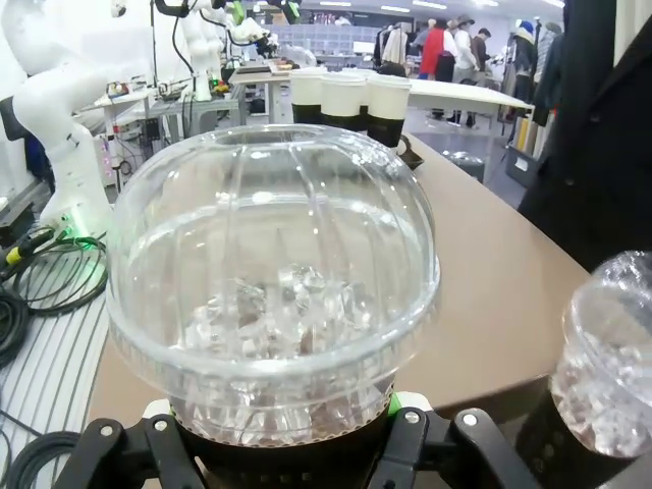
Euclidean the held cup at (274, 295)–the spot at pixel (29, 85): 75cm
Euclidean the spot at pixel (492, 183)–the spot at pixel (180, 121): 265cm
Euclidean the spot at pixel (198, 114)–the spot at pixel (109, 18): 105cm
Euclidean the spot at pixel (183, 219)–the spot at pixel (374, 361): 6cm
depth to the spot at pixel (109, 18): 187cm
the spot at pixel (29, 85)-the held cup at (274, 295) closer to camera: the held cup at (274, 295)
